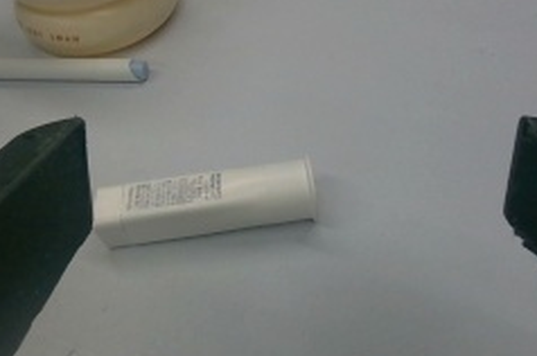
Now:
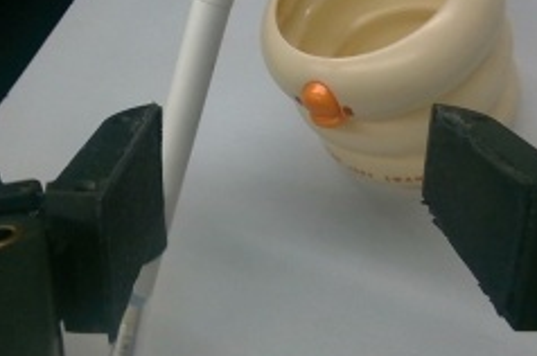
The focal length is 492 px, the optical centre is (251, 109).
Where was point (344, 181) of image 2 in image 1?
[30, 56]
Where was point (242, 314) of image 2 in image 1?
out of view
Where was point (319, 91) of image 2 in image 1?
out of view
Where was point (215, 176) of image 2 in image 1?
out of view
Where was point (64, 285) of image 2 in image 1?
on the gripper
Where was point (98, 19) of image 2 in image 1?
out of view
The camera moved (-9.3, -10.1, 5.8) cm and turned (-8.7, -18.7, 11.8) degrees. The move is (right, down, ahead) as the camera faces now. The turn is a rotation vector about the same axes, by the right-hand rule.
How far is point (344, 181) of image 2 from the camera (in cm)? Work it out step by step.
In image 1: (30, 56)
Lens distortion: small
Corrected for the turn = (30, 56) rotated by (8.7, 18.7, -11.8) degrees = (187, 15)
Parallax in y = 15 - 181 = -166 px
Pixels from centre = 15 - 109 = -94 px
Depth = (focal length * move down - pixels from centre * move ahead) / parallax = (492 * (-10.1) - (-94) * 5.8) / (-166) = (-4969.2 - (-545.2)) / (-166) = -4424 / (-166) = 26.7 cm
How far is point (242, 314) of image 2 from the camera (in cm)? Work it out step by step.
In image 1: out of view, so can't triangulate
Depth ~ 25.3 cm
